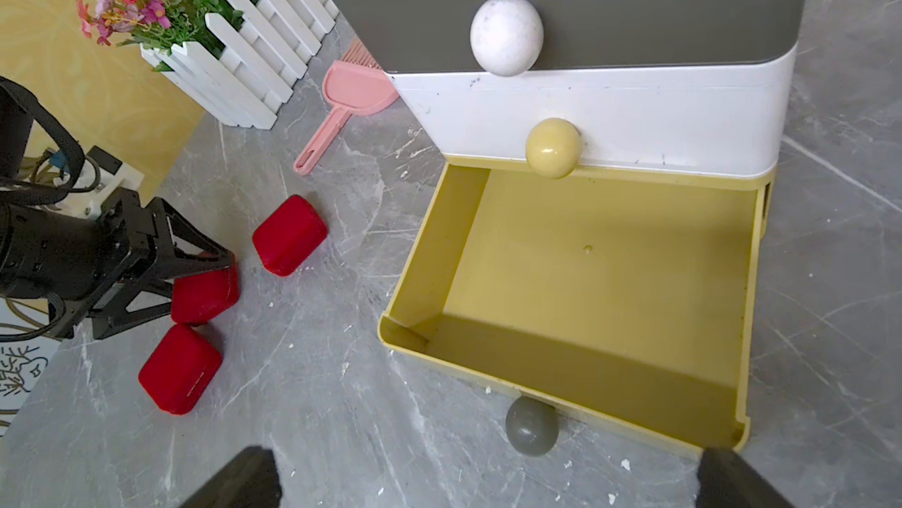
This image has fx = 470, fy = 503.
Q: Need the left-right offset of the white tier at (698, 118) wrt the fingertips. Answer in metres. Use signs: + is right.
A: +0.094
Q: Check the distance from my fingertips to the olive-yellow bottom drawer at (577, 290). Answer in metres.
A: 0.223
Q: What is the separation between the fingertips and the yellowish knob at (554, 144) in metres?
A: 0.162
Q: Teleop question: on the wrist feed, do I drive up or down to aim at the white tier at (698, 118)?
A: up
Q: If the gripper moves 0.2 m in the direction it points, is it still short of the white tier at (698, 118), or not? (Y/N)
A: N
